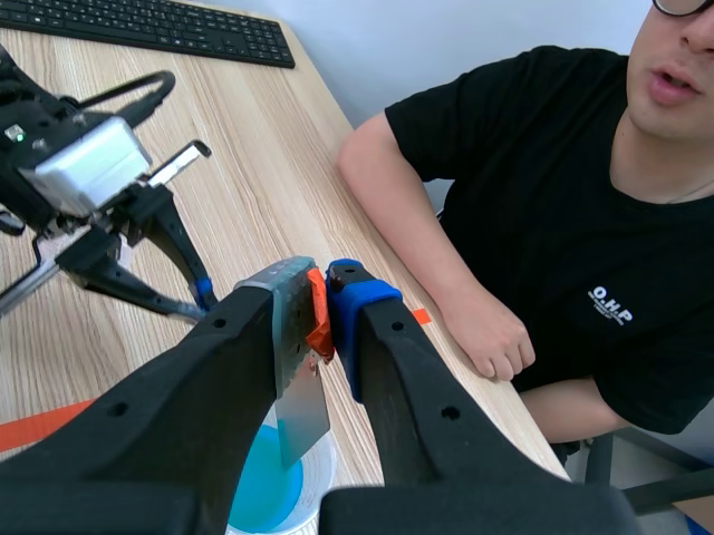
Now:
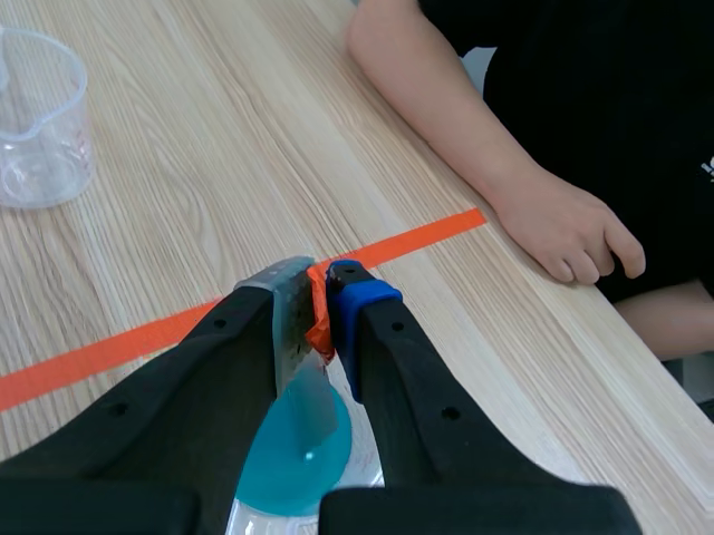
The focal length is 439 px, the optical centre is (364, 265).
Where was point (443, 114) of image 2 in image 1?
[406, 232]
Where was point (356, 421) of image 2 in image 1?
[307, 471]
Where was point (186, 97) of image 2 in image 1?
[208, 196]
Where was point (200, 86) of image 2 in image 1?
[219, 187]
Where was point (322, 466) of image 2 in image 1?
[279, 502]
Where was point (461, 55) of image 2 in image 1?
[426, 181]
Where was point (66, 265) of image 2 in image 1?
[104, 328]
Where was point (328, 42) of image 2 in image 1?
[324, 156]
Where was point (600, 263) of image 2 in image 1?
[515, 364]
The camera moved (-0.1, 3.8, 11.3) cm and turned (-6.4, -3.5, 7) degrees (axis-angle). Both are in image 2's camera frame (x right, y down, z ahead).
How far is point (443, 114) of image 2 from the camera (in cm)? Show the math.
In image 1: (406, 232)
Lens distortion: small
With the camera's turn undone = (406, 232) rotated by (6.4, 3.5, -7) degrees = (427, 175)
Disparity in y = 175 - 114 = 61 px
Pixels from centre = 175 - 265 = -90 px
Depth = (focal length × move down - pixels from centre × move ahead) / disparity = (439 × 3.8 - (-90) × 11.3) / 61 = (1668.2 - (-1017)) / 61 = 2685.2 / 61 = 44.0 cm
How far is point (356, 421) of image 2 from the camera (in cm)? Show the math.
In image 1: (307, 471)
Lens distortion: small
With the camera's turn undone = (307, 471) rotated by (6.4, 3.5, -7) degrees = (357, 417)
Disparity in y = 417 - 421 = -4 px, too small to triangulate
Depth ≈ 25.8 cm
